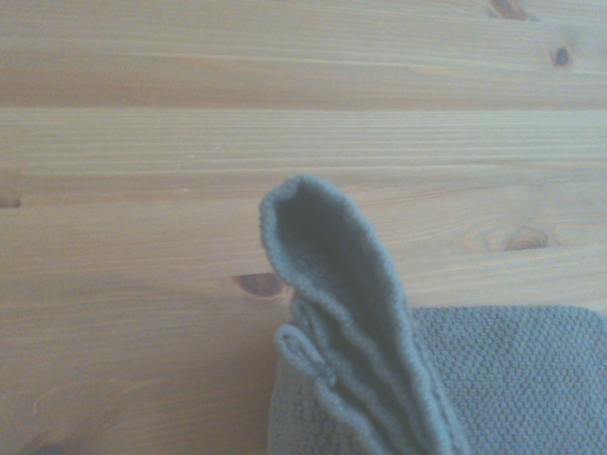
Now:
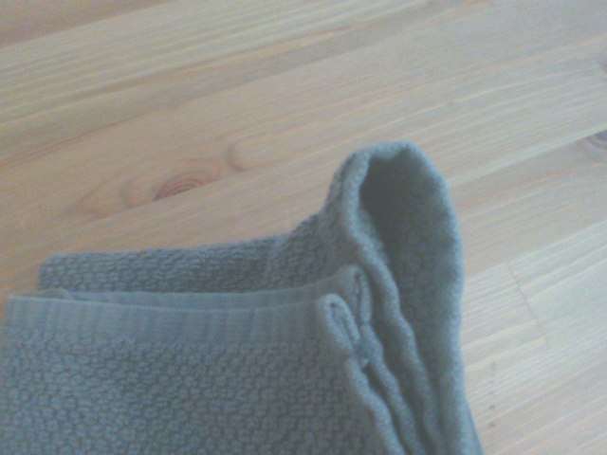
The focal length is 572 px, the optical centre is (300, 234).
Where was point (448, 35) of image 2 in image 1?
out of view
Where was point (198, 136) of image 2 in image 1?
[533, 212]
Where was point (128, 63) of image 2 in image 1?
[491, 147]
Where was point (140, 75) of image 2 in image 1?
[498, 158]
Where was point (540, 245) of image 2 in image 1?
out of view
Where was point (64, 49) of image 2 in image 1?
[451, 125]
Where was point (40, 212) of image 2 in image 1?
[434, 238]
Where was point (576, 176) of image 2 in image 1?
out of view
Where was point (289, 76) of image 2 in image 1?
[592, 186]
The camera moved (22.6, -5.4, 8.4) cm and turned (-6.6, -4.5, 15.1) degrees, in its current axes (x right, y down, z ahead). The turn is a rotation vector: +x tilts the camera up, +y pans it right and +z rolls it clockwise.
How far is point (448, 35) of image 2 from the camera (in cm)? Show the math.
In image 1: out of view, so can't triangulate
Depth ≈ 33.1 cm
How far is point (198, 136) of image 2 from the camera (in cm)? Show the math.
In image 1: (533, 212)
Lens distortion: small
Without the rotation = (533, 212) rotated by (6.6, 4.5, -15.1) degrees = (568, 74)
Shift in x = 568 − 198 = 370 px
Pixels from centre = 568 − 300 = 268 px
Depth = (focal length × move right − pixels from centre × move ahead) ÷ shift = (572 × 22.6 − 268 × 8.4) ÷ 370 = (12927.2 − 2251.2) ÷ 370 = 10676 ÷ 370 = 28.9 cm
